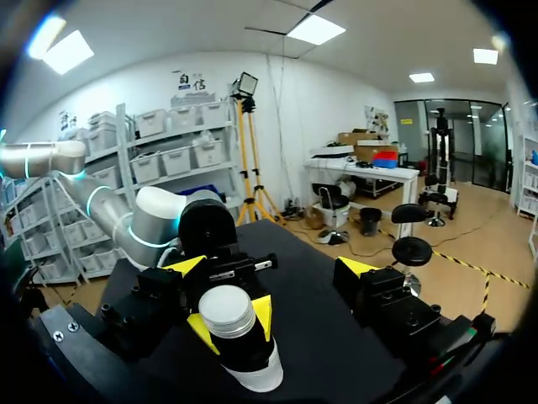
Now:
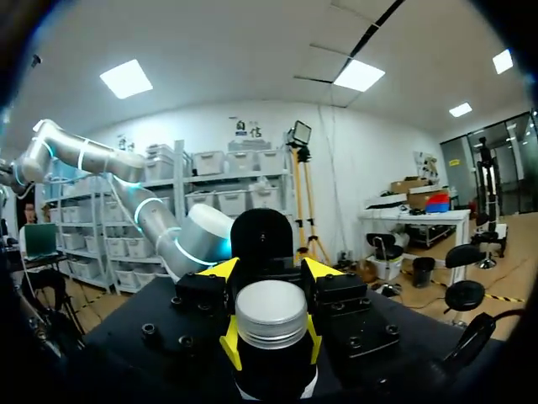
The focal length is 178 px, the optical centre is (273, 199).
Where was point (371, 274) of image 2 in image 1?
[319, 221]
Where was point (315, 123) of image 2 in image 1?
[262, 73]
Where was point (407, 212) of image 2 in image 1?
[353, 164]
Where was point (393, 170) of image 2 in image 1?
[342, 121]
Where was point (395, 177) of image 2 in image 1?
[343, 128]
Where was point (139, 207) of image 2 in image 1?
[88, 200]
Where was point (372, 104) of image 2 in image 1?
[326, 58]
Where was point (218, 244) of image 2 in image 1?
[169, 225]
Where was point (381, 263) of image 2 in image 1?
[328, 211]
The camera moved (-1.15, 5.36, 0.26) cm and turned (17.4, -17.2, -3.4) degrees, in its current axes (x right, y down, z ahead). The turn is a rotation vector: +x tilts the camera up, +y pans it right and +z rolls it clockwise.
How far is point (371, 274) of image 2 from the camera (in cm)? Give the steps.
Match in image 1: (319, 221)
Lens distortion: too large to triangulate
Estimated depth: about 169.6 cm
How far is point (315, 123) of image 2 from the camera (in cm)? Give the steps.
Match in image 1: (262, 73)
Lens distortion: too large to triangulate
Estimated depth: about 249.7 cm
